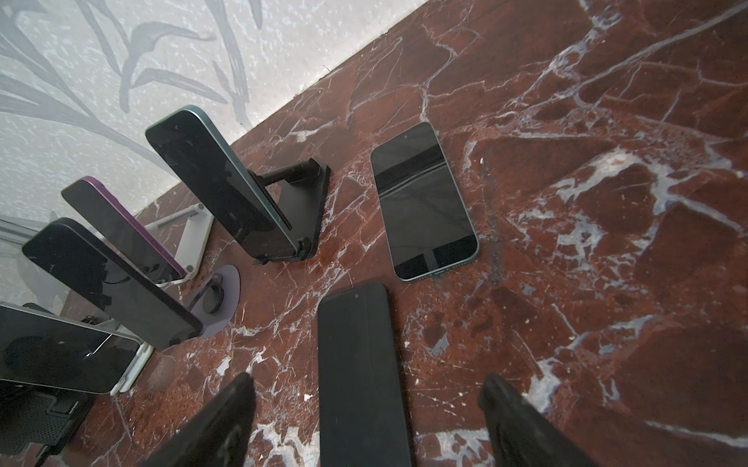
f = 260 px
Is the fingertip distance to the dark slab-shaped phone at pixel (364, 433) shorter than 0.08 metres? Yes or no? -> No
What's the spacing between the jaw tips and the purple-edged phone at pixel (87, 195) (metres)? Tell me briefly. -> Close to 0.384 metres.
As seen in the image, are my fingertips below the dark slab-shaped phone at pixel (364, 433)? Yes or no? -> No.
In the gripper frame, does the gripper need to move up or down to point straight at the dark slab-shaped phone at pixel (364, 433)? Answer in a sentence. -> The gripper should go down.
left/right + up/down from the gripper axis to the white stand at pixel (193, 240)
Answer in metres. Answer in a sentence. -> To line the gripper up with the white stand at pixel (193, 240) in its own frame, it should move 0.256 metres to the left and 0.100 metres down.
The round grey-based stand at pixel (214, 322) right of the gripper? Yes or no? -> No
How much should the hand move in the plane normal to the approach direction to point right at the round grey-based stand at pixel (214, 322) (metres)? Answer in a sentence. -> Go 0.177 metres to the left and 0.143 metres down.
